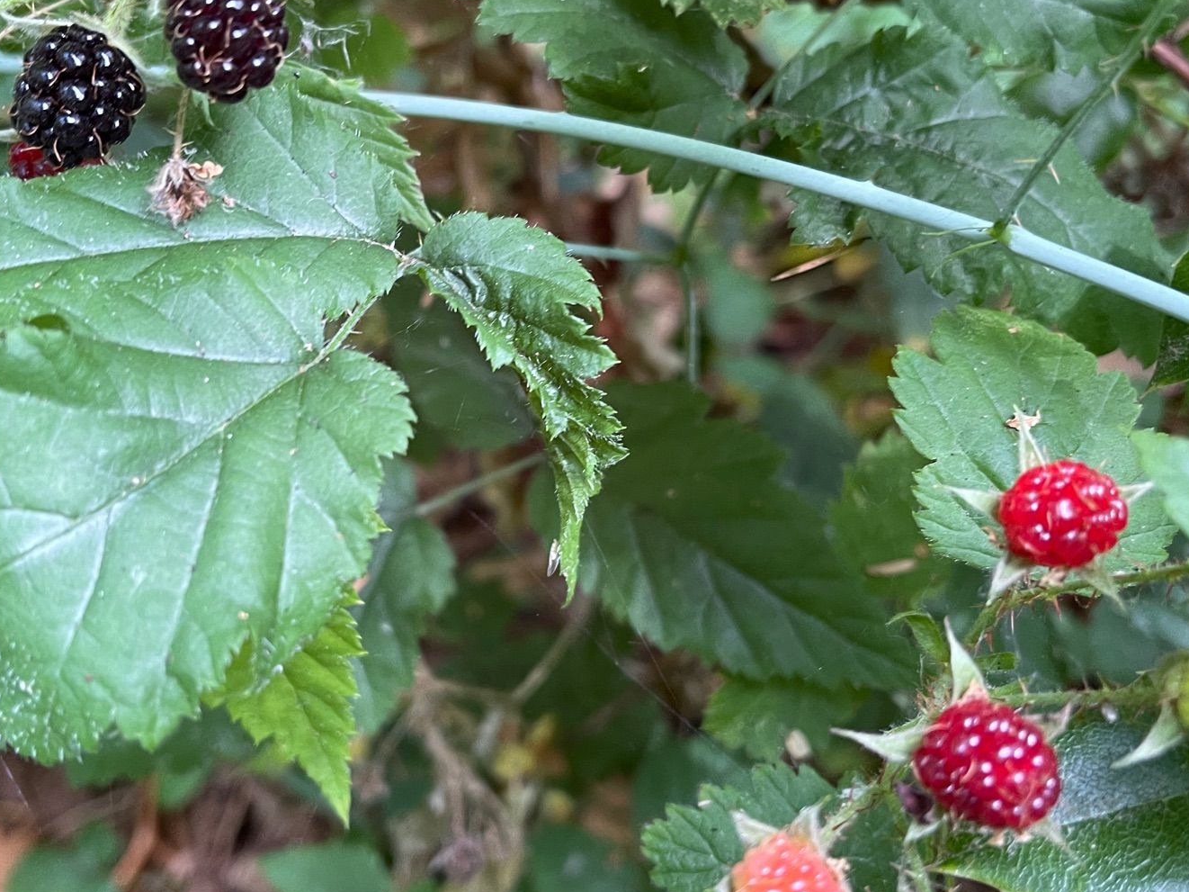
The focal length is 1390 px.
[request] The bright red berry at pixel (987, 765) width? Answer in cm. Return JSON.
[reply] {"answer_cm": 1.4}
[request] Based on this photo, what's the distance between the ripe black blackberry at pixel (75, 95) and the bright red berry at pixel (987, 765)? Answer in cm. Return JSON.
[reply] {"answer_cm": 11.3}
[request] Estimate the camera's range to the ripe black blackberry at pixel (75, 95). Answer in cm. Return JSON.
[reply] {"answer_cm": 14.7}
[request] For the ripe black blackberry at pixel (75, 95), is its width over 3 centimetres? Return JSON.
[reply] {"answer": false}
